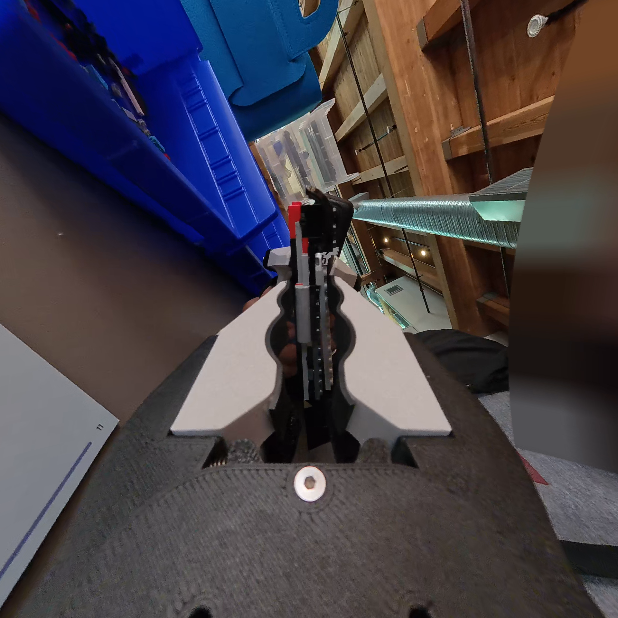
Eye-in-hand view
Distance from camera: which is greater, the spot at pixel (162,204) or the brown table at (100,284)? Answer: The spot at pixel (162,204), I'd say.
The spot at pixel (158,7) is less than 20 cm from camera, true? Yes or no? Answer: No
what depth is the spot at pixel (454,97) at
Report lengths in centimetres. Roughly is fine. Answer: I'd estimate 323 cm.
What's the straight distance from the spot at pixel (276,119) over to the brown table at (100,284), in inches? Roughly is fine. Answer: I'd say 19 in.
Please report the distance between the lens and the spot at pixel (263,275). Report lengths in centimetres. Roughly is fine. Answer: That's 37 cm.
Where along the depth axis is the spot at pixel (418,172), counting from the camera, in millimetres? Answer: 3501 mm from the camera.
